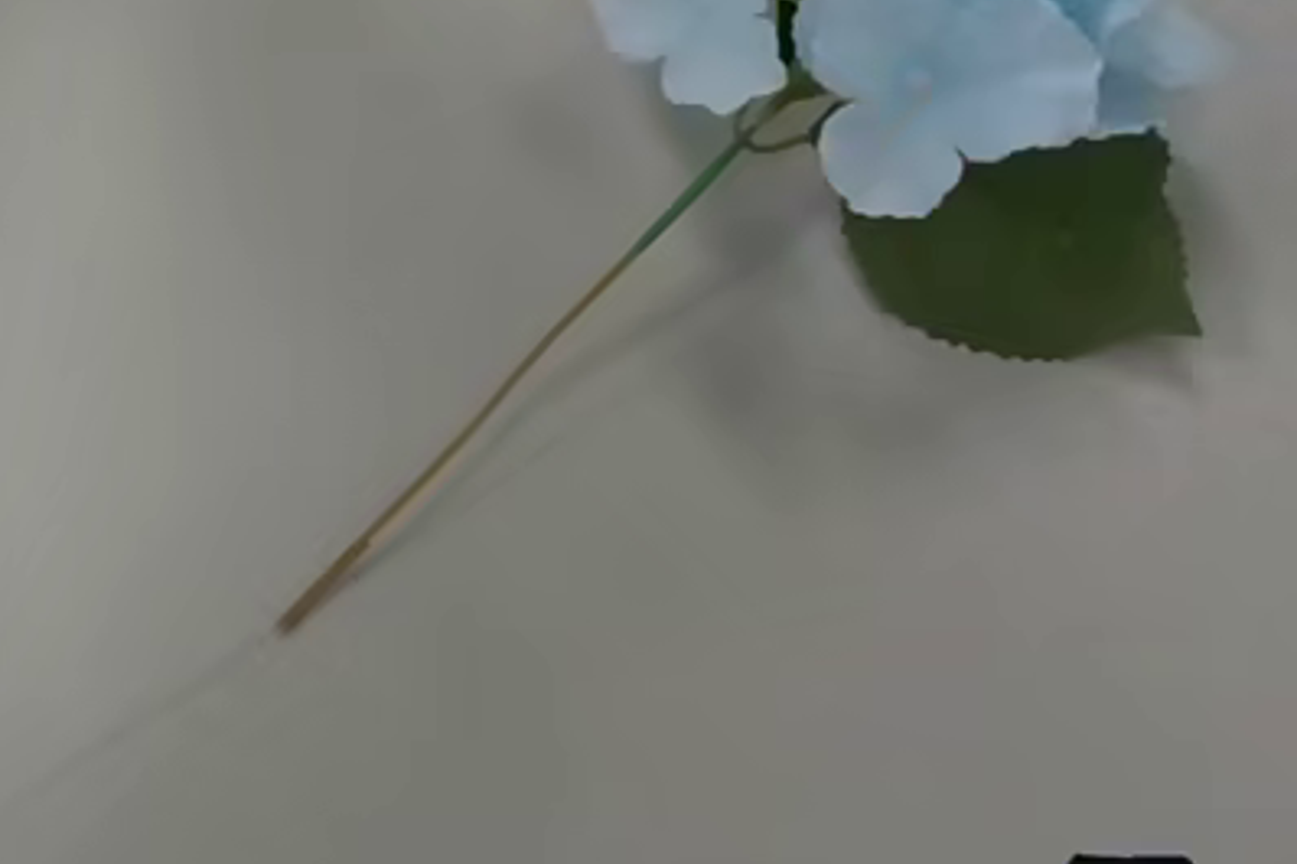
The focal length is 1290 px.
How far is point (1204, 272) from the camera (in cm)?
32.4
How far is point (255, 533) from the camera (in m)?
0.41
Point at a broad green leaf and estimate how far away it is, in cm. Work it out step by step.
Location: (1099, 242)
Edges: (867, 286), (1179, 231)
Span in the image = √((1179 - 867)² + (286 - 231)²) = 317 px
Real span ≈ 8.0 cm
Depth = focal length · real span / span in the image = 1290 · 8.0 / 317 = 32.6 cm
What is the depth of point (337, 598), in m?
0.39
